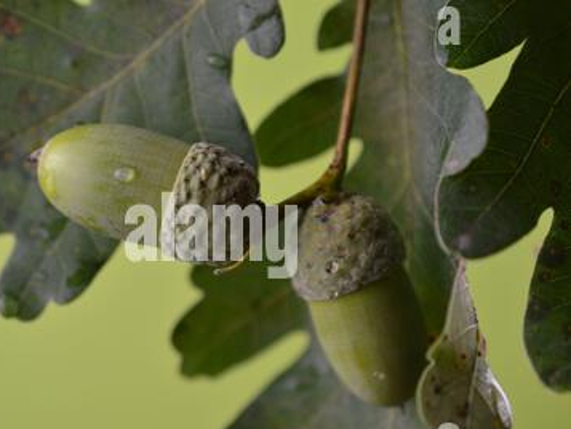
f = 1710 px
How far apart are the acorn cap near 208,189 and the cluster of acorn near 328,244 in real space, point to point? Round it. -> About 2 cm
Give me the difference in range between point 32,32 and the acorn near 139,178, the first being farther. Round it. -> About 4 cm
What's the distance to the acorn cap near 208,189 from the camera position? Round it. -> About 22 cm
